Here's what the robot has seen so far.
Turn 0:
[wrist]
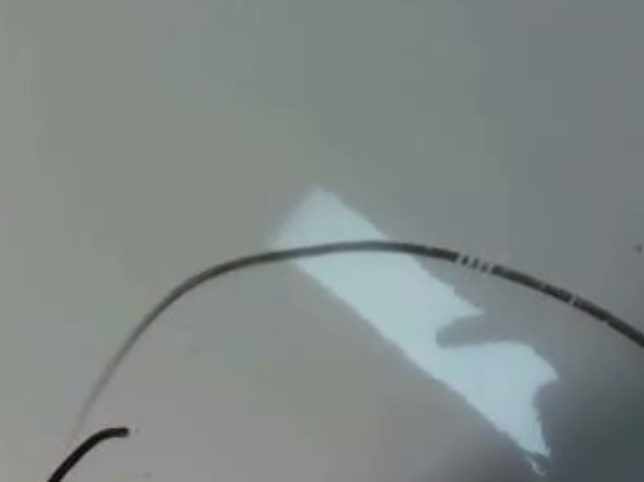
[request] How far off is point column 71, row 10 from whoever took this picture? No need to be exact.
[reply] 22 centimetres.
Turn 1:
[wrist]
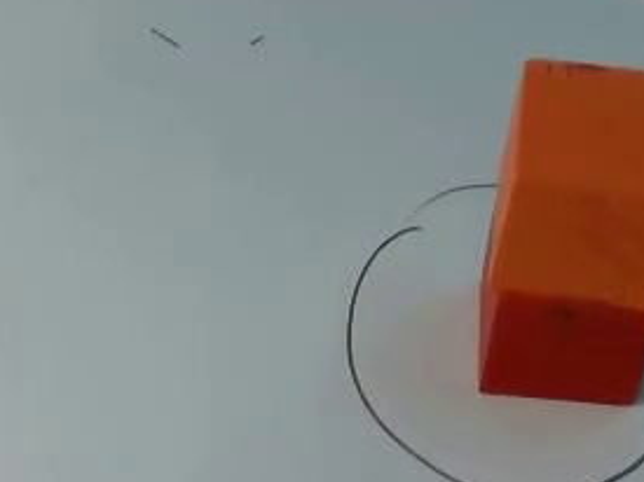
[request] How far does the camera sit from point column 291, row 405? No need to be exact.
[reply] 48 centimetres.
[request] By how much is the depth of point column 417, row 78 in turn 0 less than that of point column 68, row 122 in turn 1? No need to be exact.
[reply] 35 centimetres.
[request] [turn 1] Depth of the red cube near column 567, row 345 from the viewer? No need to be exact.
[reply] 46 centimetres.
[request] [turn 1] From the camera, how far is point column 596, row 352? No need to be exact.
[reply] 46 centimetres.
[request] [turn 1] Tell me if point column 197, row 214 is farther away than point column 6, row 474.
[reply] Yep.
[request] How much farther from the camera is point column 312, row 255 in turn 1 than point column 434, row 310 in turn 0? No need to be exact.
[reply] 31 centimetres.
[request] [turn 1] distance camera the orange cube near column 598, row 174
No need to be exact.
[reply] 41 centimetres.
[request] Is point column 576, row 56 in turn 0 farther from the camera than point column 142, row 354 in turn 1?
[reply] Nope.
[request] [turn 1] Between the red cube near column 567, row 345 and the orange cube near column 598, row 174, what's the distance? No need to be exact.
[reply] 7 centimetres.
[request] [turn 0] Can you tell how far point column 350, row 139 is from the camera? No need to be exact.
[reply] 22 centimetres.
